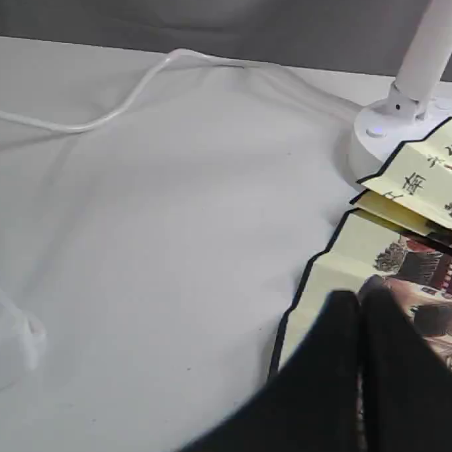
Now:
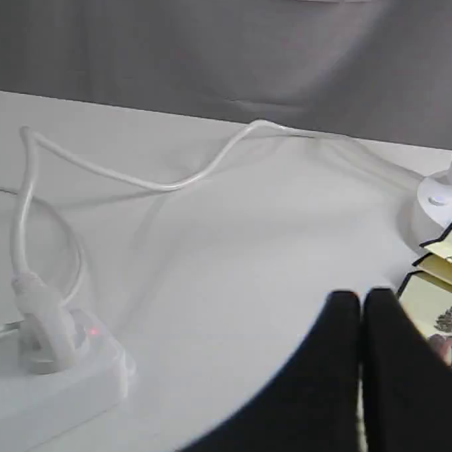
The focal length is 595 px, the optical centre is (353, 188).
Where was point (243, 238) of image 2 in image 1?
[165, 182]
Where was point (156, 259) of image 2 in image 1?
[66, 209]
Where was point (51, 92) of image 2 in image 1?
out of view
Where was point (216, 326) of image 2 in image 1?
[136, 281]
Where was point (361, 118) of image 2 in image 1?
[300, 44]
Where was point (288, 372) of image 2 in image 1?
on the gripper
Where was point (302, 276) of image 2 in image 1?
[232, 221]
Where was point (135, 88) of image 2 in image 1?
[49, 16]
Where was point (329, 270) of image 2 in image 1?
[262, 212]
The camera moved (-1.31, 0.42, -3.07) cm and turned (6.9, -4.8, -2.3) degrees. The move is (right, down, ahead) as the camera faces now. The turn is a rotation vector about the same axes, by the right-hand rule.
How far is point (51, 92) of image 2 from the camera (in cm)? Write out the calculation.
Same point in image 1: out of view, so can't triangulate
Depth: about 123.0 cm
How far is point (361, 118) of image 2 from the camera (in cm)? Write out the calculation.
Same point in image 1: (300, 44)
Lens distortion: small
Without the rotation = (300, 44) rotated by (-6.9, 4.8, 2.3) degrees = (355, 117)
Disparity in x = 355 - 361 = -6 px, too small to triangulate
Depth: about 129.0 cm
